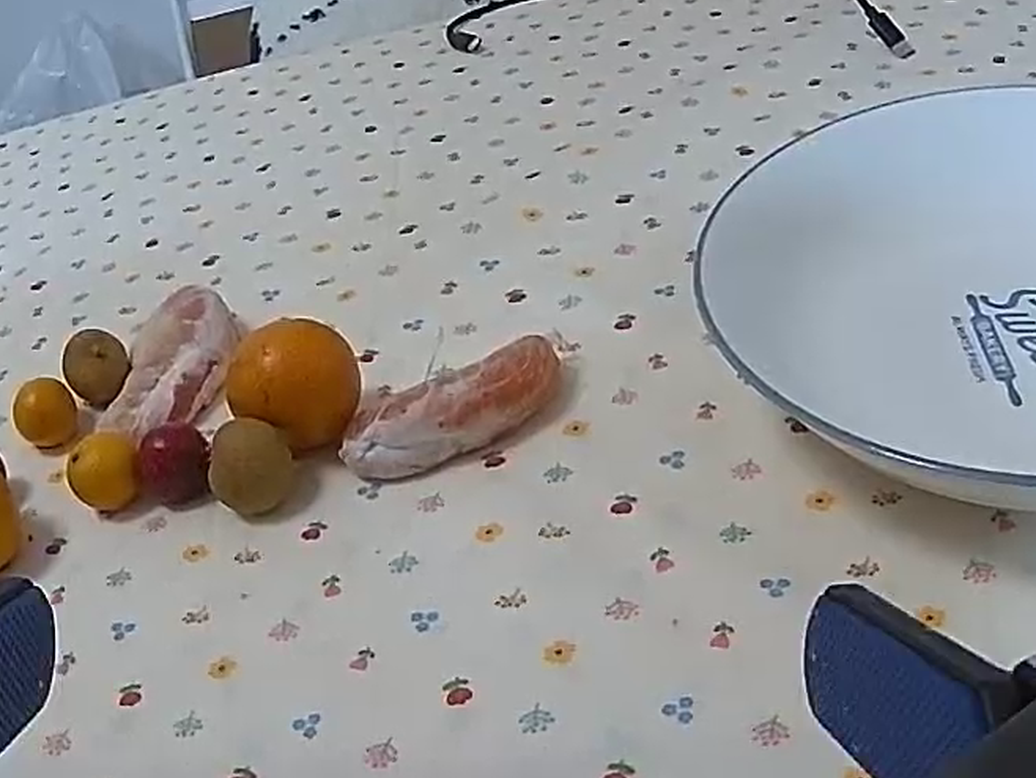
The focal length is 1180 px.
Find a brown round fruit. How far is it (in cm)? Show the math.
Pixel: (246, 460)
Edge pixels: (251, 419), (251, 515)
Size in pixels = 515 - 419 = 96 px
Real size ≈ 2.9 cm
Distance from the camera = focal length × real size / size in pixels = 1180 × 2.9 / 96 = 35.6 cm
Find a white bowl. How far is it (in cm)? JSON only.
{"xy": [1016, 296], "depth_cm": 33.6}
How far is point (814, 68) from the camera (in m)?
0.523
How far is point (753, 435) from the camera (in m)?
0.325
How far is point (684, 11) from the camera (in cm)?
62.8
